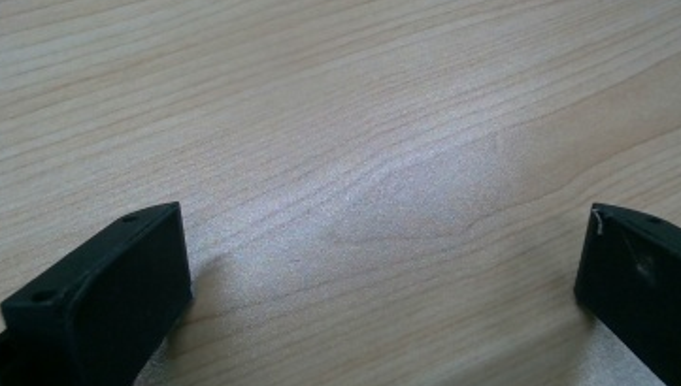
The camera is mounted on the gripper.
The z-distance from the camera to the surface at (389, 170) is 11.3cm.
distance from the surface at (623, 277) to the surface at (389, 170) is roughly 5.9cm
Between the surface at (585, 14) and the surface at (663, 305), the more distant from the lens is the surface at (585, 14).
The depth of the surface at (623, 277) is 7.5cm.
The surface at (114, 31) appears at a camera distance of 13.6cm.
The segment joining the surface at (585, 14) and the surface at (114, 31) has a length of 16.1cm.
The photo places the surface at (355, 153) at a depth of 11.5cm.
The surface at (223, 91) sits 12.5cm from the camera.
